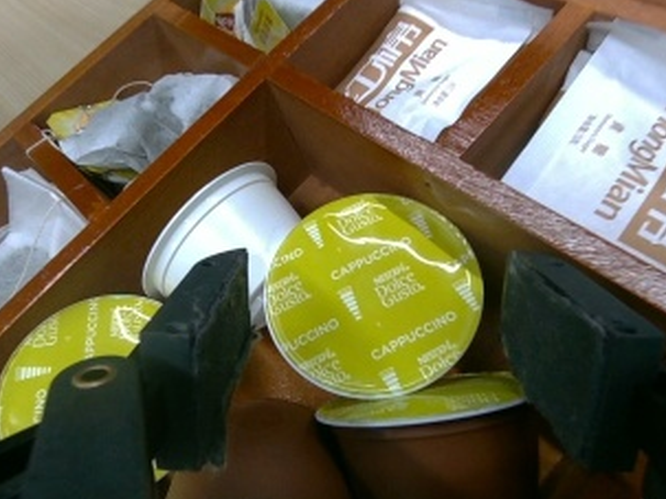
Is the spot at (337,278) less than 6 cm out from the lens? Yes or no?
No.
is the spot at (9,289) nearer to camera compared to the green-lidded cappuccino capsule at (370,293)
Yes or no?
No.
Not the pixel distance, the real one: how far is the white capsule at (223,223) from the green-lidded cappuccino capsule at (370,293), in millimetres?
42 mm.
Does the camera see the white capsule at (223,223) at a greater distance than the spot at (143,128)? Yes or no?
No.
